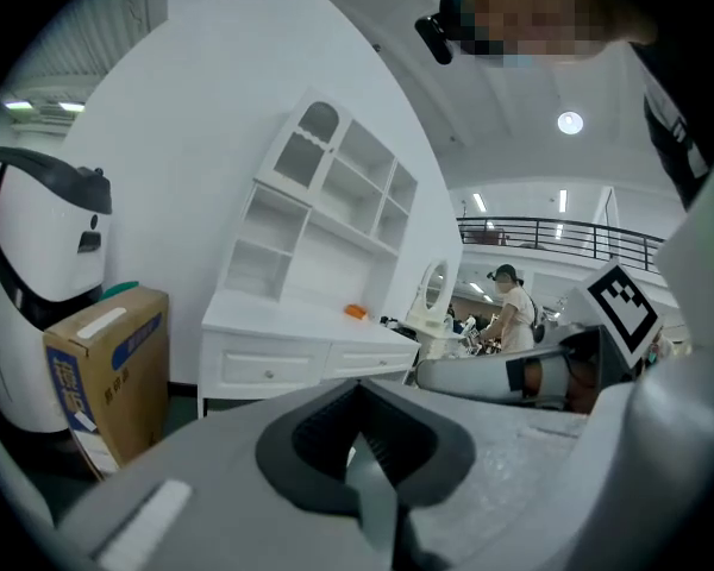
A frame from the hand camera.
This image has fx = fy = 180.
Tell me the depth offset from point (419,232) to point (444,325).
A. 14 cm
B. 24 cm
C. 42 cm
C
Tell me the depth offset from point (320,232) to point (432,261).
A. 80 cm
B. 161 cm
A
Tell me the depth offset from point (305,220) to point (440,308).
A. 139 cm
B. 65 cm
A
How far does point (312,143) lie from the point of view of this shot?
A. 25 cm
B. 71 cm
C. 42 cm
B
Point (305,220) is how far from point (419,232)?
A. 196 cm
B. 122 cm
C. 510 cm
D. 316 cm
B
